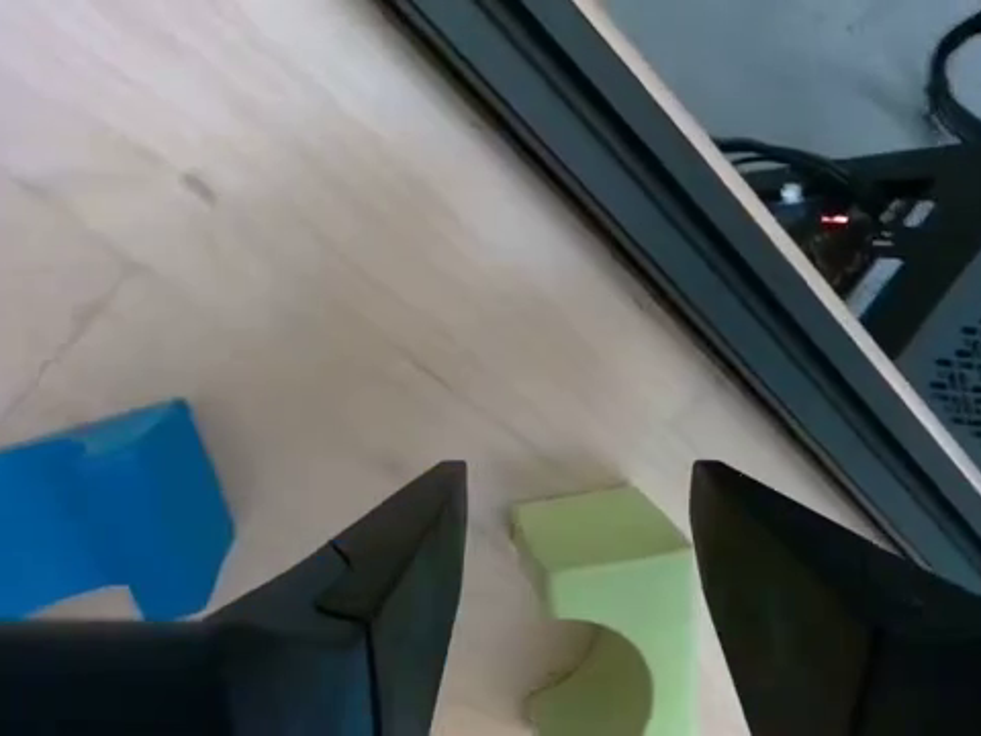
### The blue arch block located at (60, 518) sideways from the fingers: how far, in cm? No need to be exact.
9 centimetres left, approximately.

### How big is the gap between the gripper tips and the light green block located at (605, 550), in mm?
About 21 millimetres.

